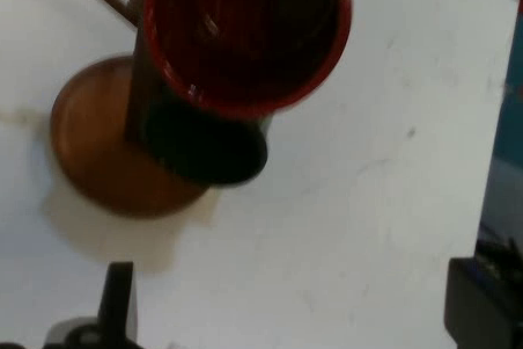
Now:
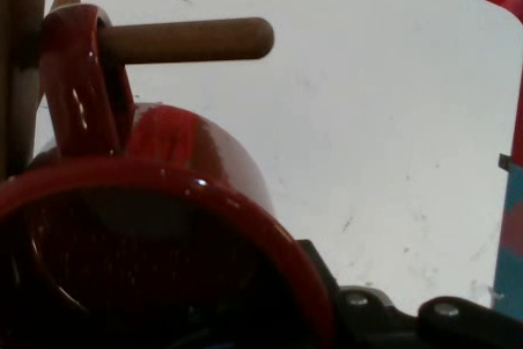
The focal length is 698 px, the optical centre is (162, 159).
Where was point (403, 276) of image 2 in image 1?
[434, 76]
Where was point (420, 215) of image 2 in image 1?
[447, 33]
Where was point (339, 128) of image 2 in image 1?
out of view
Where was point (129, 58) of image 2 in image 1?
out of view
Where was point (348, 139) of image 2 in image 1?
out of view
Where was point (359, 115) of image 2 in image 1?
out of view
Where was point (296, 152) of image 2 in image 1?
out of view
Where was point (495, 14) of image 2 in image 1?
out of view
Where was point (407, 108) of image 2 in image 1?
out of view
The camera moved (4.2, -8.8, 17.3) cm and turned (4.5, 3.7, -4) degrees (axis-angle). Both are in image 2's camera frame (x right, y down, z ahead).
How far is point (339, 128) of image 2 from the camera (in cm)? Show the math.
In image 1: out of view, so can't triangulate
Depth: about 55.0 cm
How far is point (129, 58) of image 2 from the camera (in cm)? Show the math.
In image 1: out of view, so can't triangulate
Depth: about 16.2 cm
